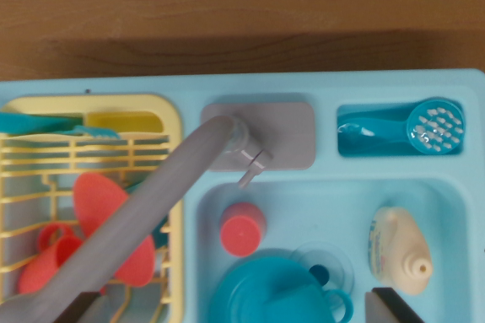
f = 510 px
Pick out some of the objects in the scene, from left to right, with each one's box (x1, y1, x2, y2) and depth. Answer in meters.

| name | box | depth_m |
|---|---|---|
| red cup | [18, 223, 83, 293] | 0.383 |
| teal plastic fork | [51, 125, 121, 139] | 0.353 |
| red plate | [73, 173, 155, 287] | 0.395 |
| red cup | [220, 202, 267, 257] | 0.386 |
| blue scrub brush | [337, 99, 465, 154] | 0.369 |
| white plastic bottle | [369, 207, 433, 295] | 0.355 |

